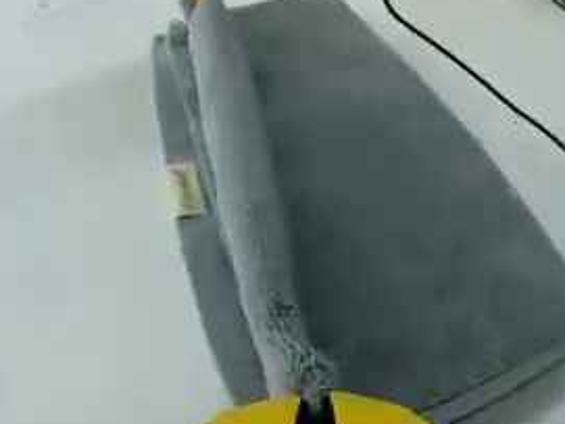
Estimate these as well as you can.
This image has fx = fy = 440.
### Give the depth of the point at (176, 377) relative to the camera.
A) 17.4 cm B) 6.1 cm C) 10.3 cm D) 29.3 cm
A) 17.4 cm

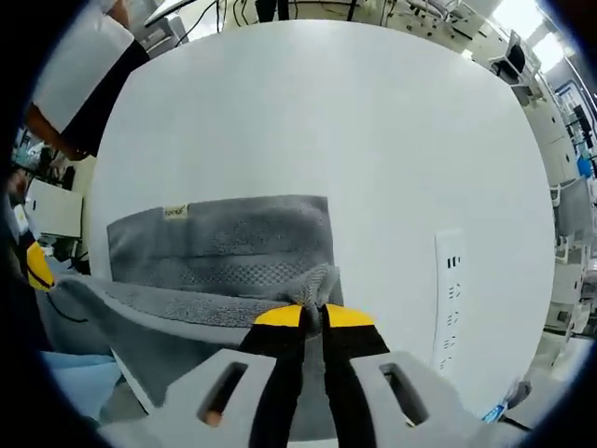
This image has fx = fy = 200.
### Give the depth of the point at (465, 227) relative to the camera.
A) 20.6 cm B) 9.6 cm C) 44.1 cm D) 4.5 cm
A) 20.6 cm

